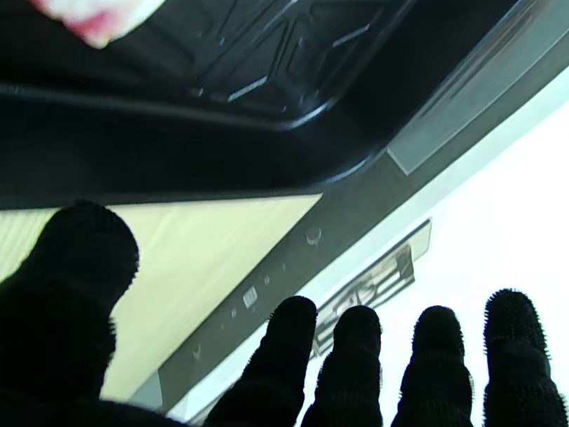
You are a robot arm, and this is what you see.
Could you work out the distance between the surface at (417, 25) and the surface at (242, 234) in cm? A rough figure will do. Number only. 27
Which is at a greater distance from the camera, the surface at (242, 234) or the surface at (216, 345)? surface at (216, 345)
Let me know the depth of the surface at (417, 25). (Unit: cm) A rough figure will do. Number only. 25
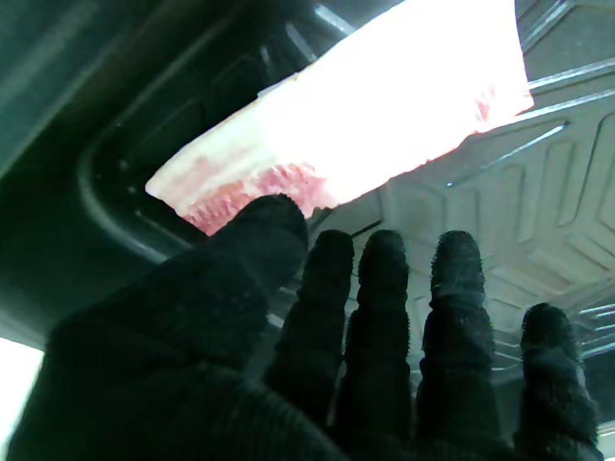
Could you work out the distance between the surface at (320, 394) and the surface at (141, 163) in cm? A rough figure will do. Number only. 12
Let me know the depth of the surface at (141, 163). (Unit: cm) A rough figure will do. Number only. 15
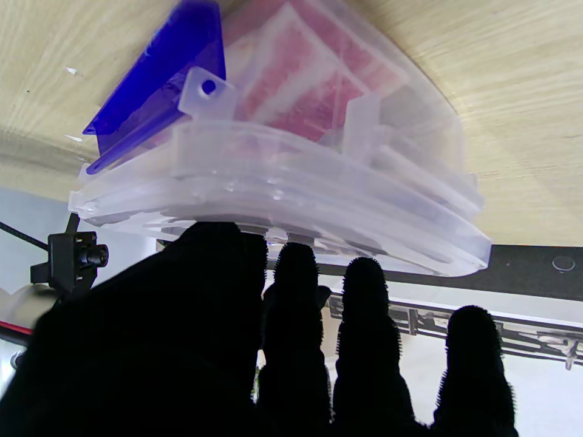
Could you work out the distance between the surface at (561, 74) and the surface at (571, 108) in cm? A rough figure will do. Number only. 3
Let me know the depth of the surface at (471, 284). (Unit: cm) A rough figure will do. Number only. 48
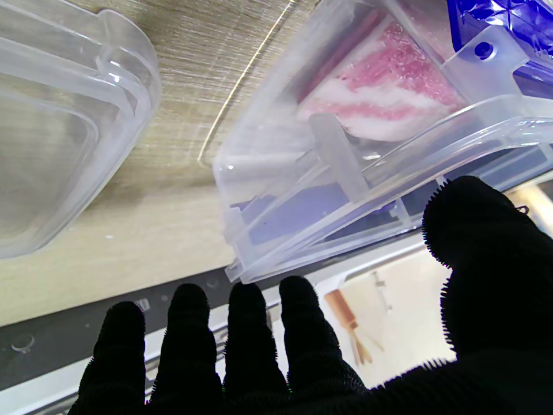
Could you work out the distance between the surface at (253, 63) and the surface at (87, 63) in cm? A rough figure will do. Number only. 6
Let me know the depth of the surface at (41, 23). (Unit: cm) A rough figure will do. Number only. 7
